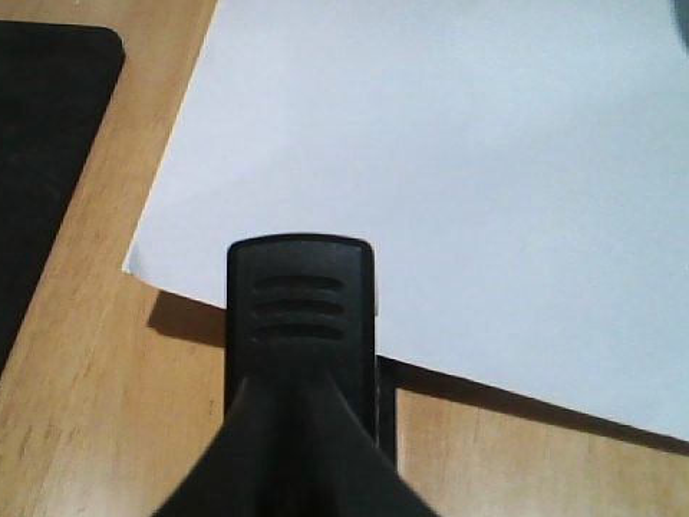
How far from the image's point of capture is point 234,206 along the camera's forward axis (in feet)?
0.798

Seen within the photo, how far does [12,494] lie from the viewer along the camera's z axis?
8.78 inches

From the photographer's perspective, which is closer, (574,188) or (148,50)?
(574,188)

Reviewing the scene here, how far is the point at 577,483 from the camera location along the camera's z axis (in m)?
0.213

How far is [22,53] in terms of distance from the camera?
309 mm

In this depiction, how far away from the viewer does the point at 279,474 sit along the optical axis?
0.089 metres

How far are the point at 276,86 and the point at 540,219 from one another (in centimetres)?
10.6

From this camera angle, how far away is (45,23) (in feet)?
1.025

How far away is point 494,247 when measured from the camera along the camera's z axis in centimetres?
24.3

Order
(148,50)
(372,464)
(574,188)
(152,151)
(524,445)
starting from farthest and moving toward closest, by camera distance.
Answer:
(148,50) → (152,151) → (574,188) → (524,445) → (372,464)

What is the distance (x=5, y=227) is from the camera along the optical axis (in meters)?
0.268

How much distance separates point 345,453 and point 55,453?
0.172 meters

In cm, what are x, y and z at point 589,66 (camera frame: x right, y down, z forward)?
(9.0, -7.1, 27.1)

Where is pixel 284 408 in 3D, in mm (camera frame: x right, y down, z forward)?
(-9, 21, 102)

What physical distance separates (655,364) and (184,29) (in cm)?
23.6

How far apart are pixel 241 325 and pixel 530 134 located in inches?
5.89

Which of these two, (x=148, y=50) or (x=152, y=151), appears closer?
(x=152, y=151)

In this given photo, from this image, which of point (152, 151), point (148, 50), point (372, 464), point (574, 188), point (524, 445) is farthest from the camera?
point (148, 50)

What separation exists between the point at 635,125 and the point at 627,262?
53mm

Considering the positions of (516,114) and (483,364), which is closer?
(483,364)

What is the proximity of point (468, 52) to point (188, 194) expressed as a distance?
0.119 m

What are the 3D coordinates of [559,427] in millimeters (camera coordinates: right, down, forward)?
(63, 50, 220)

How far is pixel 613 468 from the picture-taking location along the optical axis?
21.4 cm
